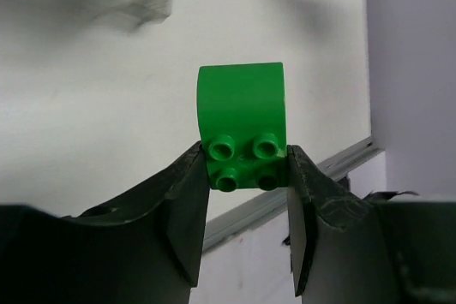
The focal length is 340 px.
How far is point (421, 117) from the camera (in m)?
0.782
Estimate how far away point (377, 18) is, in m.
0.798
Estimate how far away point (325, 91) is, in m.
0.659
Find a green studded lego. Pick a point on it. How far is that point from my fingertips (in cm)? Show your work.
Where the fingertips would meet: at (248, 150), depth ~ 14.9 cm
Green studded lego: at (242, 113), depth ~ 12.3 cm
Ahead = object depth - fingertip depth = 12.3 - 14.9 = -2.6 cm
Right of the fingertips ~ -0.2 cm
Down from the fingertips ~ -1.7 cm
Distance = sqrt(ahead**2 + right**2 + down**2) = sqrt((-2.6)**2 + (-0.2)**2 + (-1.7)**2) = 3.1 cm
